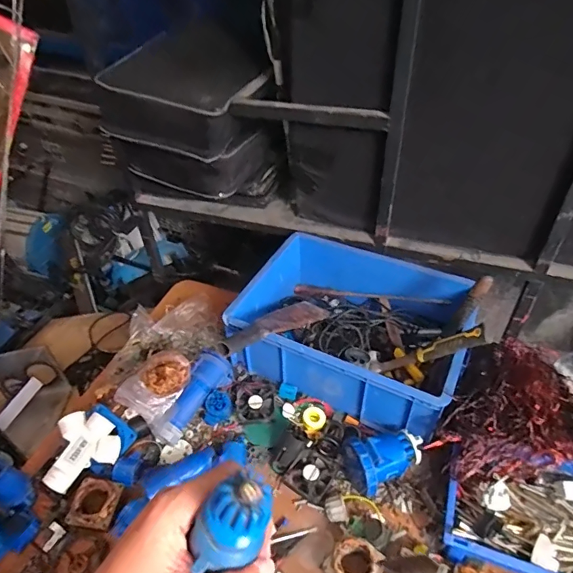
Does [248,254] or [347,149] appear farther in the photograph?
[248,254]

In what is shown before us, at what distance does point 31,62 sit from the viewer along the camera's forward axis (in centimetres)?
141.8

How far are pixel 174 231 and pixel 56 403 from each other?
3.148 ft

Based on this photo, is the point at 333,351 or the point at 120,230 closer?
the point at 333,351

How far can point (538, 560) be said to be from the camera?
69.4 centimetres

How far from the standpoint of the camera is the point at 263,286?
1056mm

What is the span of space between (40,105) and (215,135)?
1442 millimetres

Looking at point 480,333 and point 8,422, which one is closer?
point 480,333

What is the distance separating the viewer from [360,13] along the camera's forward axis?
850 millimetres

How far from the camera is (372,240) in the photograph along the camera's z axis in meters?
1.132

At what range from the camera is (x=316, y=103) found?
1008 millimetres

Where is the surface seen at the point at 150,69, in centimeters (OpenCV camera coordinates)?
(-33.6, -53.7, 110.1)

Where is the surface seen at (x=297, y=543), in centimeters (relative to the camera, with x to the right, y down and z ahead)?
(2.0, 45.7, 79.3)

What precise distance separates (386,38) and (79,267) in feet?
4.739

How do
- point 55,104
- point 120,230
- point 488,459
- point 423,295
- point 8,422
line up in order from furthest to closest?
point 55,104 → point 120,230 → point 8,422 → point 423,295 → point 488,459

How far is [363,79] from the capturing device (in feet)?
3.033

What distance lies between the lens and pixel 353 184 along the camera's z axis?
1.136 meters

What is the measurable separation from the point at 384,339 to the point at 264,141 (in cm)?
62.9

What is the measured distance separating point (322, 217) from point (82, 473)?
0.819m

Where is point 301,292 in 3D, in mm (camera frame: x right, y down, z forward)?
(41, 17, 1246)

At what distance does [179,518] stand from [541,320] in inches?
55.63

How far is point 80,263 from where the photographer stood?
1.814 metres

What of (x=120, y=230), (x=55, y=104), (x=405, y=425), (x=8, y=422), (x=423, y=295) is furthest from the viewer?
(x=55, y=104)
